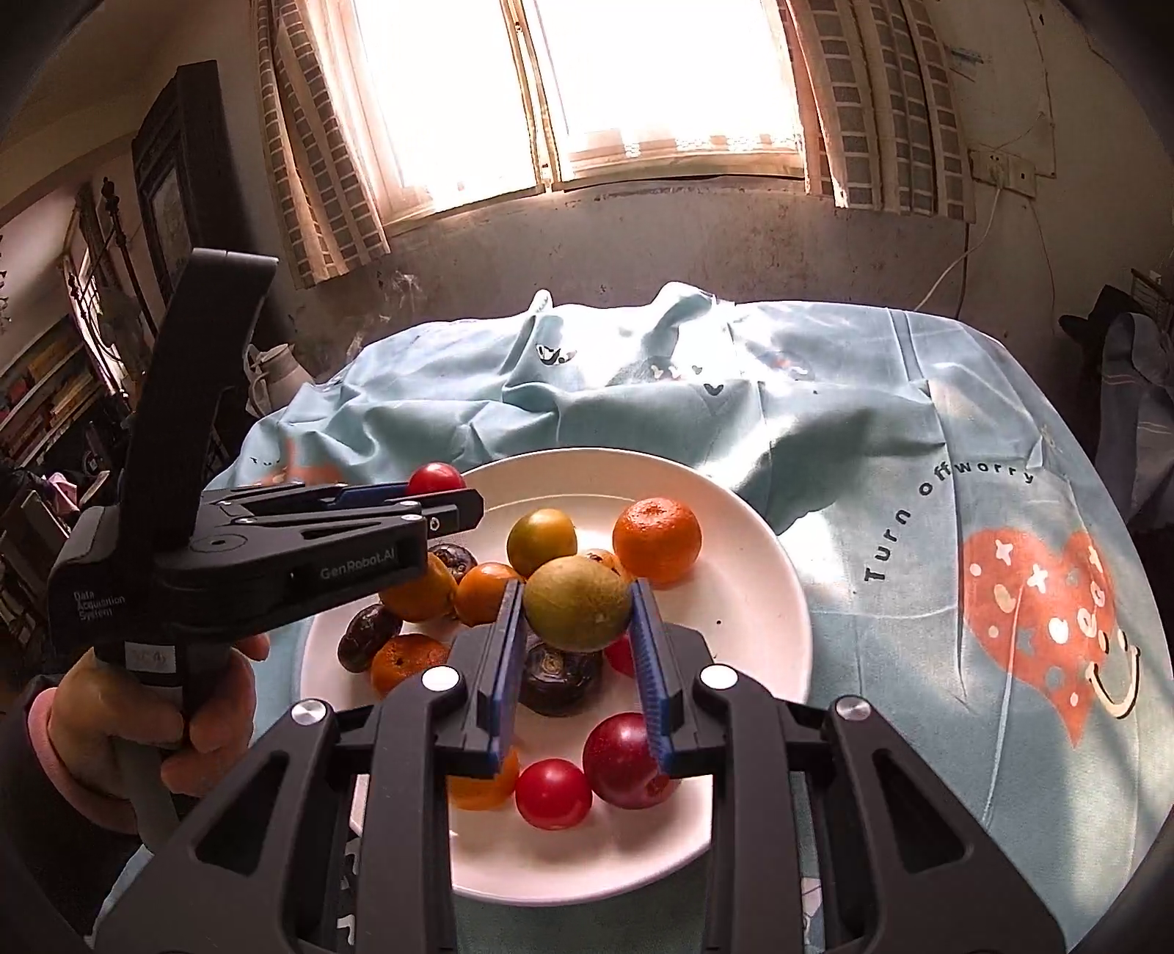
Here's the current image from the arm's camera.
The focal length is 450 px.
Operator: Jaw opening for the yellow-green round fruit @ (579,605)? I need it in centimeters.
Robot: 2.7cm
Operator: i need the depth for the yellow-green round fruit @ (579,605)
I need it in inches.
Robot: 4.2in
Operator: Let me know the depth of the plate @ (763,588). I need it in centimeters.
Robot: 20.1cm
